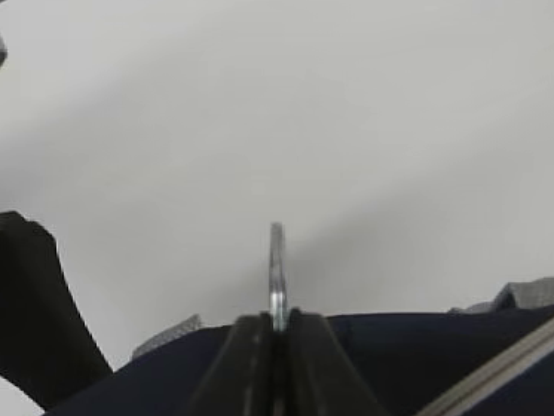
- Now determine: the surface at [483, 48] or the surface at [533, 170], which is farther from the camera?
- Of the pair the surface at [483, 48] and the surface at [533, 170], the one farther out is the surface at [483, 48].
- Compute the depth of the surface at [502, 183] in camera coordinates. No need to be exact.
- Along the camera's viewing axis, the surface at [502, 183] is 44cm out.
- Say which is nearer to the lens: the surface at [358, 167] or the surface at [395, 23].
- In the depth comparison of the surface at [358, 167] and the surface at [395, 23], the closer one is the surface at [358, 167].
